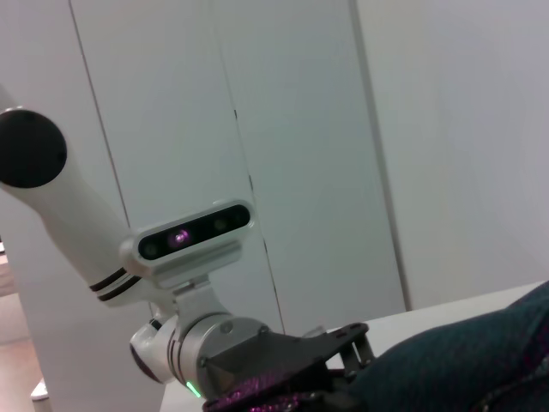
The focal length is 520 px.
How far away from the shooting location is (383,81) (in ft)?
4.100

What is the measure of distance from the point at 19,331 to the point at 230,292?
2460 millimetres

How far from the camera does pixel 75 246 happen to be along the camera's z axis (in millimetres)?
440

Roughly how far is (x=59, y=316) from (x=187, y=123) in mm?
676

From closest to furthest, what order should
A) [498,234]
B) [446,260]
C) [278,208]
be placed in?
1. [498,234]
2. [446,260]
3. [278,208]

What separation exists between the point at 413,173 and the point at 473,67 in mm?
383

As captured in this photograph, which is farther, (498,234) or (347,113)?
(347,113)

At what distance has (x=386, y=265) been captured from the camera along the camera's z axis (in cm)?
146.3

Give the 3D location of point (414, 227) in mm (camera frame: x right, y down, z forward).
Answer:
(334, 50, 1290)

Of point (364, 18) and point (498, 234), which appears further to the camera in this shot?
point (364, 18)

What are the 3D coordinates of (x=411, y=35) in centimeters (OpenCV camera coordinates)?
(26.1, -34.4, 104.3)

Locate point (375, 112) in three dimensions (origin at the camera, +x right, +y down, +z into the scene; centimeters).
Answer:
(24.8, -25.0, 135.5)

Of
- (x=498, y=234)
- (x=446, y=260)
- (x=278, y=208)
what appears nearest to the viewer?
(x=498, y=234)

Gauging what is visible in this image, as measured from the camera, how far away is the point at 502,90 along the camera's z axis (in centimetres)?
79.3

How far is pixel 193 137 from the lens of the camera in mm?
1402

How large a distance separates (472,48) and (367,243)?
0.707 m

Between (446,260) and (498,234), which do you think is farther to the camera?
(446,260)

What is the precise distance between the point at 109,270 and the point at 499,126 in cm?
64.8

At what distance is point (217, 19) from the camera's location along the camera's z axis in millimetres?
1339

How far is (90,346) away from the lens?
153.2 cm

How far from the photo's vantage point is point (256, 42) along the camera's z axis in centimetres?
134.9

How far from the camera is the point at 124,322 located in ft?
4.974

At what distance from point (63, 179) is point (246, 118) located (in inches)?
38.84
